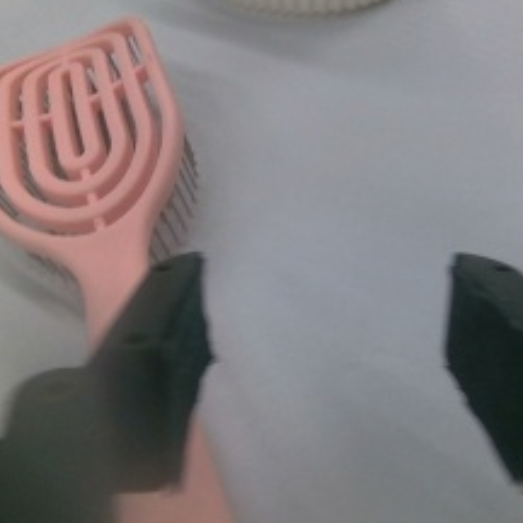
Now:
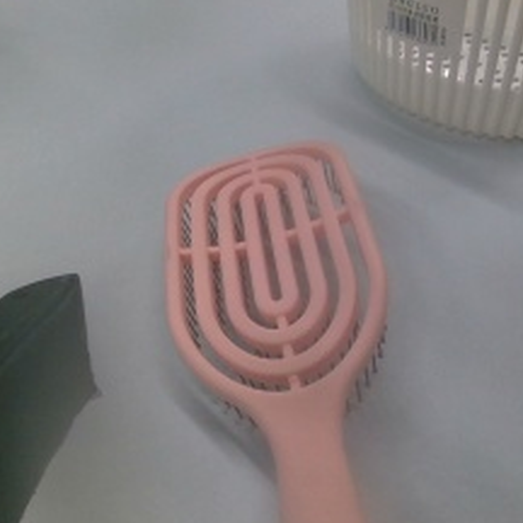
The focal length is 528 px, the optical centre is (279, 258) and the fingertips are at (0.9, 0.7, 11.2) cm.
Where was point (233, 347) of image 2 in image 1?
[38, 203]
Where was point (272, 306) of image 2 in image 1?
[75, 162]
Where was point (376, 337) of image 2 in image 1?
[175, 174]
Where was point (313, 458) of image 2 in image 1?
[117, 282]
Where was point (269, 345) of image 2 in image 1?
[73, 195]
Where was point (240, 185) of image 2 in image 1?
[49, 67]
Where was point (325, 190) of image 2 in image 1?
[127, 56]
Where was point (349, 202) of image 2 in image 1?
[147, 61]
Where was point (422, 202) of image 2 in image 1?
[243, 77]
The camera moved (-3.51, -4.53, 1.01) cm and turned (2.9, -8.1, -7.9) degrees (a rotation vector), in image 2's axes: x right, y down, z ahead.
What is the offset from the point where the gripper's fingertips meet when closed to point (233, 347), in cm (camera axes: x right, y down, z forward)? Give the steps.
In image 1: (38, 203)
Lens distortion: small
Corrected for the turn = (38, 203) rotated by (-2.9, 8.1, 7.9) degrees = (131, 206)
Disparity in y = 206 - 347 = -141 px
Pixels from centre = 206 - 258 = -52 px
Depth = (focal length * move down - pixels from centre * move ahead) / disparity = (528 * (-4.53) - (-52) * 1.01) / (-141) = (-2391.84 - (-52.52)) / (-141) = -2339.32 / (-141) = 16.6 cm
Right of the camera = (x - centre x) * depth / focal length = (233 - 279) * 16.6 / 528 = -1.4 cm
Down from the camera = (y - centre y) * depth / focal length = (347 - 258) * 16.6 / 528 = 2.8 cm
From the fingertips = (right, down, depth) - fingertips = (-1.4, 2.8, 16.6) - (0.9, 0.7, 11.2) = (-2.3, 2.1, 5.4) cm
Would closing now pinch that exact spot? no
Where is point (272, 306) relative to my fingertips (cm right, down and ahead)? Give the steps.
In image 1: (75, 162)
Lens distortion: small
Corrected for the turn = (75, 162) rotated by (-2.9, 8.1, 7.9) degrees = (170, 172)
Disparity in y = 172 - 306 = -134 px
Pixels from centre = 172 - 258 = -86 px
Depth = (focal length * move down - pixels from centre * move ahead) / disparity = (528 * (-4.53) - (-86) * 1.01) / (-134) = (-2391.84 - (-86.86)) / (-134) = -2304.98 / (-134) = 17.2 cm
Right of the camera = (x - centre x) * depth / focal length = (272 - 279) * 17.2 / 528 = -0.2 cm
Down from the camera = (y - centre y) * depth / focal length = (306 - 258) * 17.2 / 528 = 1.6 cm
From the fingertips = (right, down, depth) - fingertips = (-0.2, 1.6, 17.2) - (0.9, 0.7, 11.2) = (-1.1, 0.9, 6.0) cm
Would closing now pinch that exact spot? no
